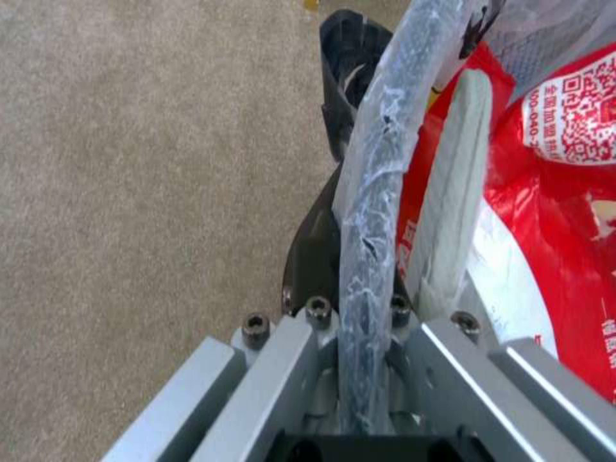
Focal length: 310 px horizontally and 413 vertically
Which is nearer to us in this shot, the surface at <187, 101> or the surface at <54, 314>? Answer in JSON. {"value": "surface at <54, 314>"}
how far away is the surface at <589, 305> from the camera in this shot
Measure in cm. Answer in JSON. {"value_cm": 14.5}
Check: the surface at <145, 113> nearer than 85 cm to camera? Answer in JSON. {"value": true}
Tell me the distance from the viewpoint to the surface at <175, 197>. Measure in cm. Answer in JSON. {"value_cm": 43.8}
